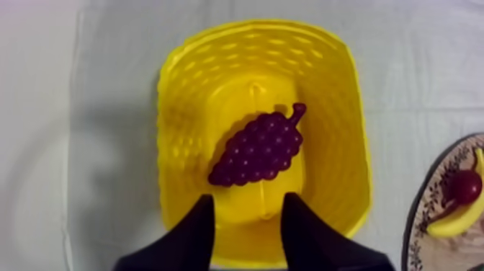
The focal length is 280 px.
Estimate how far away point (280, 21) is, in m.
0.261
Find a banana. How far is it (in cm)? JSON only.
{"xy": [454, 224], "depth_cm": 28.4}
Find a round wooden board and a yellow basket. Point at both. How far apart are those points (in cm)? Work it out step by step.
Round wooden board: at (432, 254), depth ≈ 31.0 cm
Yellow basket: at (256, 65), depth ≈ 34.5 cm
Difference in the image plane ≈ 37.0 cm
Depth difference = 34.5 - 31.0 = 3.5 cm
Distance = √(difference in the image plane² + depth difference²) = √(37.0² + 3.5²) = 37.2 cm
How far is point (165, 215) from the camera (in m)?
0.243
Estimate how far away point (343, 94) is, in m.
0.267
